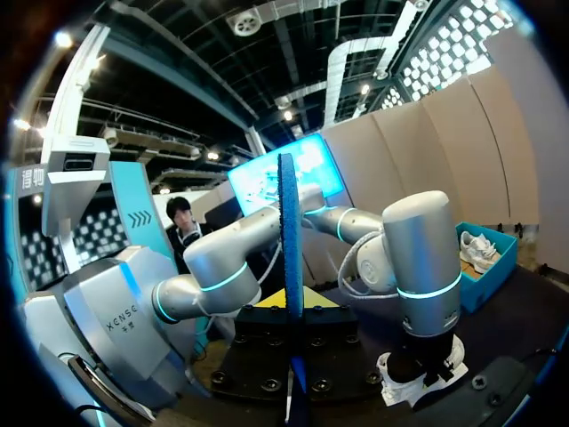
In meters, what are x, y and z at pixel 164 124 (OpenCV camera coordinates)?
(-3.384, -2.395, 3.452)

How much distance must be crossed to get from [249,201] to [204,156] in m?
4.756

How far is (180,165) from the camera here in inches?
207.95

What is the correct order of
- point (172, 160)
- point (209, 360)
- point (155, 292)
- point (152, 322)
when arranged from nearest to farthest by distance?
point (152, 322) → point (155, 292) → point (209, 360) → point (172, 160)

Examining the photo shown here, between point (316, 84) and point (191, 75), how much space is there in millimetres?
3436

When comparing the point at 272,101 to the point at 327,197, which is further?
the point at 272,101

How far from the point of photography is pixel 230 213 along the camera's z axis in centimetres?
238.0

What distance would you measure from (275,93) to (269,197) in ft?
14.492

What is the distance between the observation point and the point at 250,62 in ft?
10.327

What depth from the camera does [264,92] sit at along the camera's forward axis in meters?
4.534

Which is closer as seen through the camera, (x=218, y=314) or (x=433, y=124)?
(x=218, y=314)

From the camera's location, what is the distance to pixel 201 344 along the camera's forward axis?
185.9 centimetres

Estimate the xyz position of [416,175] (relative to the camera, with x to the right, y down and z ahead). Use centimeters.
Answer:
(140.7, -50.7, 184.9)

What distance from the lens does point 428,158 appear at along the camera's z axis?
69.93 inches

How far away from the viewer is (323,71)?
401.0 cm

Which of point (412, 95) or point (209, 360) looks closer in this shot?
point (209, 360)

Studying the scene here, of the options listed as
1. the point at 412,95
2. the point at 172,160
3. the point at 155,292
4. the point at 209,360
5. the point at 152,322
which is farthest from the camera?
the point at 172,160

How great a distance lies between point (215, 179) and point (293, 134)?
11.209 ft

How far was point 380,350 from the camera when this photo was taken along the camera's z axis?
0.461 metres

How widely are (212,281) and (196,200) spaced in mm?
2705

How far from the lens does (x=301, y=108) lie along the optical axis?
17.459 ft

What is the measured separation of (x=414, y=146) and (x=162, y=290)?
2.474 meters

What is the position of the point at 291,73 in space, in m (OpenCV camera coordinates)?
(-0.161, -3.812, 3.834)
